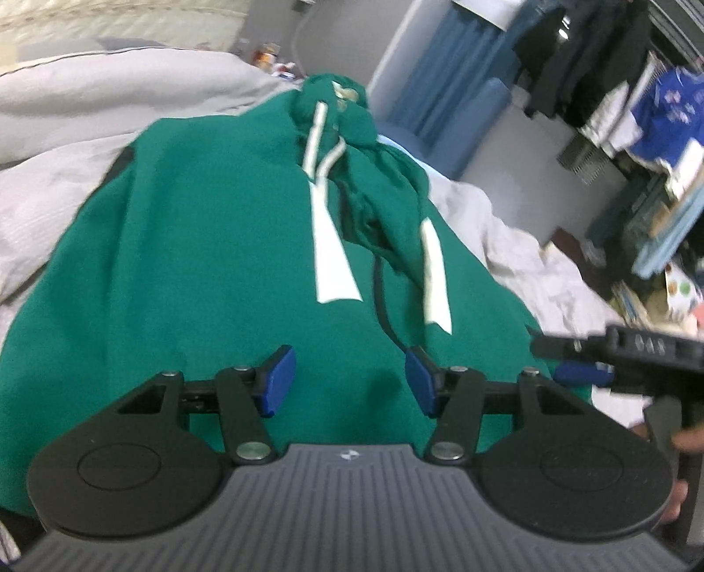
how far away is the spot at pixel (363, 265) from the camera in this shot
30.6 cm
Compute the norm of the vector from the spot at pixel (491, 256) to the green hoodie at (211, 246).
39.1 cm
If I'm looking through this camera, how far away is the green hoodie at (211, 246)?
21.6 cm
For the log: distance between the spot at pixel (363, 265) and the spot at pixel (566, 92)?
126.0 cm
